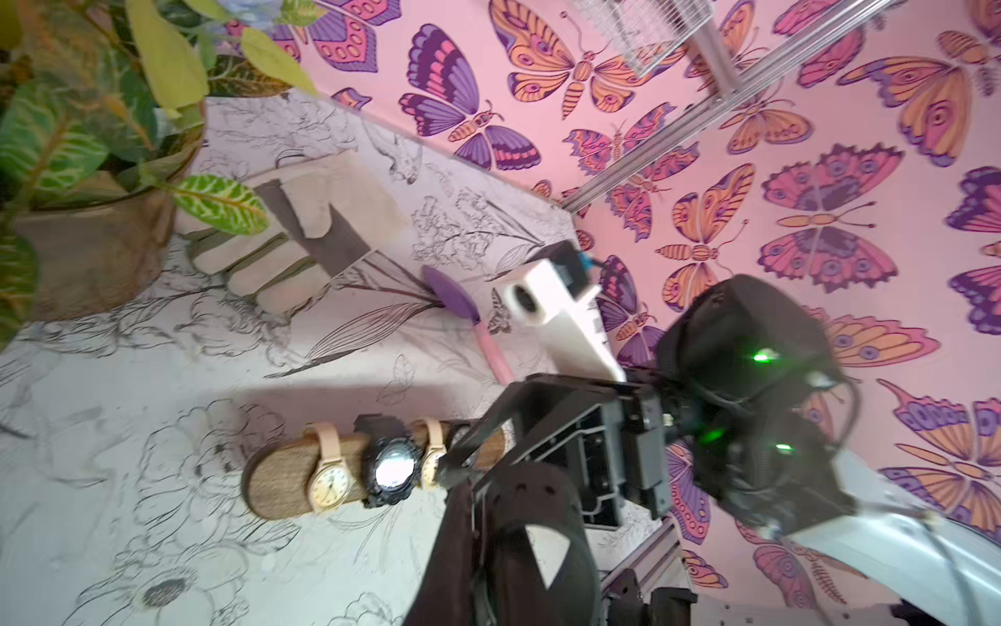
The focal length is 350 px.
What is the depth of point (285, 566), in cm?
30.5
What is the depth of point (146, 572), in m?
0.252
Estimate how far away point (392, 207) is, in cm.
51.5
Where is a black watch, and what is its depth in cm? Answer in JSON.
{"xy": [391, 457], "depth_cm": 29.6}
